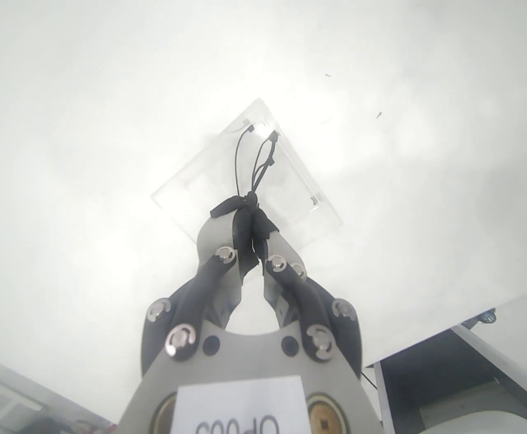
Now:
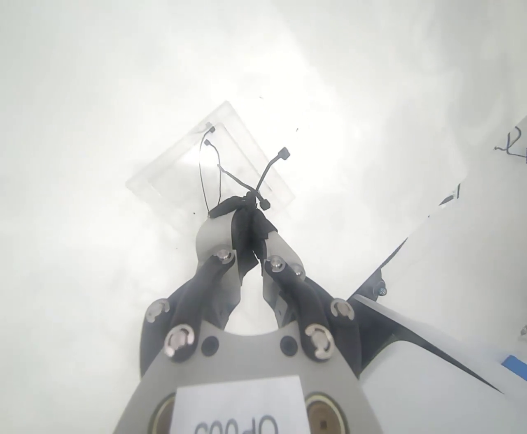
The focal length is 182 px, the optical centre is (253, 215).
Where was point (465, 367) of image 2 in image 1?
out of view
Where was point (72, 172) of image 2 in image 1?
[123, 180]
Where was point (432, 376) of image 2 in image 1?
out of view
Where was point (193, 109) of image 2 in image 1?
[228, 103]
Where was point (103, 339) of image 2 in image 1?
hidden
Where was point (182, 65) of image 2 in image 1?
[214, 50]
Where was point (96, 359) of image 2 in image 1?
hidden
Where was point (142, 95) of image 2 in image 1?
[174, 95]
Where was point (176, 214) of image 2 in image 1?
hidden
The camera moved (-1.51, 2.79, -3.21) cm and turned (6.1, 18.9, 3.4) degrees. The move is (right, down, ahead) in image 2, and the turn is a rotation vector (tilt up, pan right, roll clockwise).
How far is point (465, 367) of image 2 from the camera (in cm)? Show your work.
In image 1: out of view, so can't triangulate
Estimated depth: about 22.7 cm
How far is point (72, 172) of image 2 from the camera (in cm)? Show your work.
In image 1: (123, 180)
Lens distortion: small
Without the rotation = (123, 180) rotated by (-6.1, -18.9, -3.4) degrees = (0, 203)
Shift in x = 0 - 72 = -72 px
Pixels from centre = 0 - 253 = -253 px
Depth = (focal length * move right - pixels from centre * move ahead) / shift = (182 * (-1.51) - (-253) * (-3.21)) / (-72) = (-274.82 - 812.13) / (-72) = -1086.95 / (-72) = 15.1 cm
